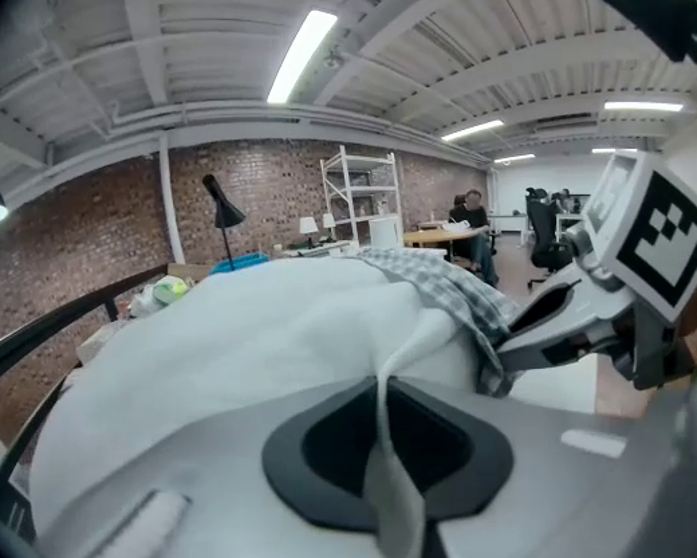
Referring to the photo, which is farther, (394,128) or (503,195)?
(503,195)

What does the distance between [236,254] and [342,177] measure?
1.995m

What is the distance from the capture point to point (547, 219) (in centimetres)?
155.7

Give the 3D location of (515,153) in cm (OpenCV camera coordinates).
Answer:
(452.8, -355.7, 397.9)

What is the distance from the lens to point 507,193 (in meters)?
4.542

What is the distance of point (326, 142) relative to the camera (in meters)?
2.926

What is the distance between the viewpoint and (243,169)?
95.68 inches

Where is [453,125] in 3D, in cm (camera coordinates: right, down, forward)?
(225.4, -347.8, 351.7)

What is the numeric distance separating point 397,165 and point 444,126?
5.591ft

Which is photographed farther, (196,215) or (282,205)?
(282,205)

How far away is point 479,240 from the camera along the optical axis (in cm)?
213.5

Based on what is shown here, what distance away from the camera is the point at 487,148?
417.3 centimetres

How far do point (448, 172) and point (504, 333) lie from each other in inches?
229.78

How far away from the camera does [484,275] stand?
7.256ft

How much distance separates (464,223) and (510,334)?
7.491 feet

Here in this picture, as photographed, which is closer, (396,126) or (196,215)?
(196,215)

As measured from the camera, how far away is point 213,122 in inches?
81.53
